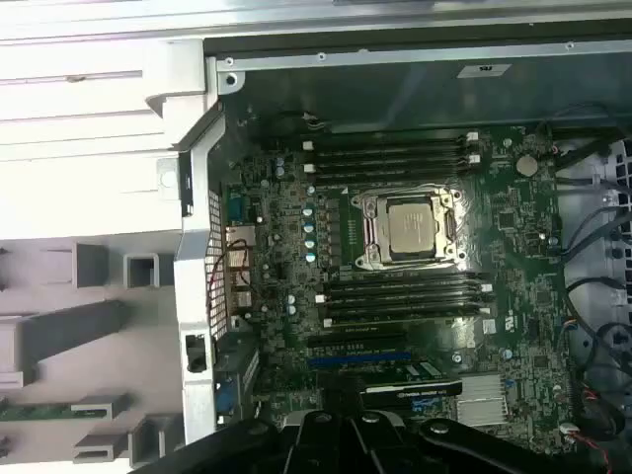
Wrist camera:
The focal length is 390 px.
The segment joining the processor socket near <411, 228> and the case wall near <197, 257> has a length of 20.9 cm.
Of the case wall near <197, 257> and the processor socket near <411, 228>, the one sitting further away is the processor socket.
The surface at <256, 24> sits 38.0 cm from the camera.
Taking depth into account, the surface at <421, 74> and the surface at <505, 173> are 16.2 cm apart.
The surface at <355, 388> is at a depth of 14.7 cm.
Between the surface at <421, 74> and the surface at <505, 173>, the one that comes first in depth is the surface at <421, 74>.
